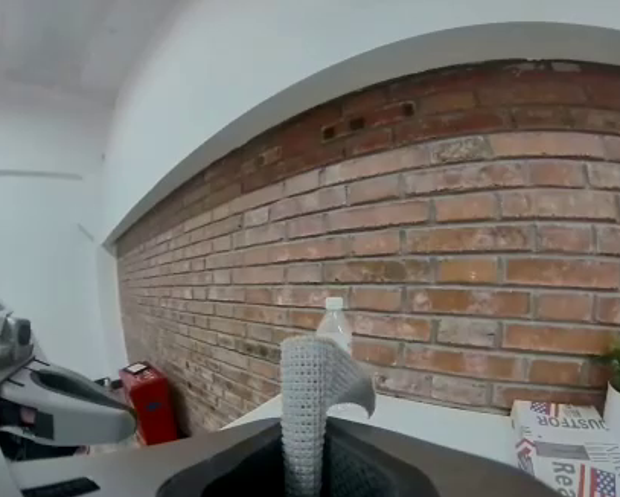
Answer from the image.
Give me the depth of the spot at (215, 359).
79.7 cm.
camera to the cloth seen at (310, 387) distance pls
7.8 cm.
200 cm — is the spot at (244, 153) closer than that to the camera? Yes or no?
Yes.
